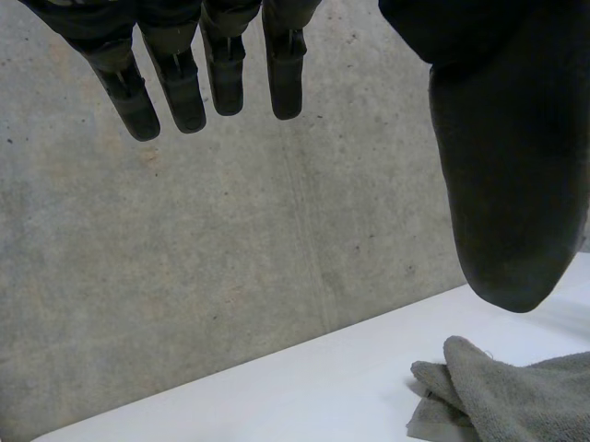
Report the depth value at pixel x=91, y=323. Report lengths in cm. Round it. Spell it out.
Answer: Sixty centimetres
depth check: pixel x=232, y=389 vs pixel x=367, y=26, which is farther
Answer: Pixel x=367, y=26
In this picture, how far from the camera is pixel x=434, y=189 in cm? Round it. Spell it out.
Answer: Eighty centimetres
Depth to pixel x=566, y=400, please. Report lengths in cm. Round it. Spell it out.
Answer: Thirty-three centimetres
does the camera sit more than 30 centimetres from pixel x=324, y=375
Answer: Yes
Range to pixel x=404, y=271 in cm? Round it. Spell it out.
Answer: Seventy-eight centimetres
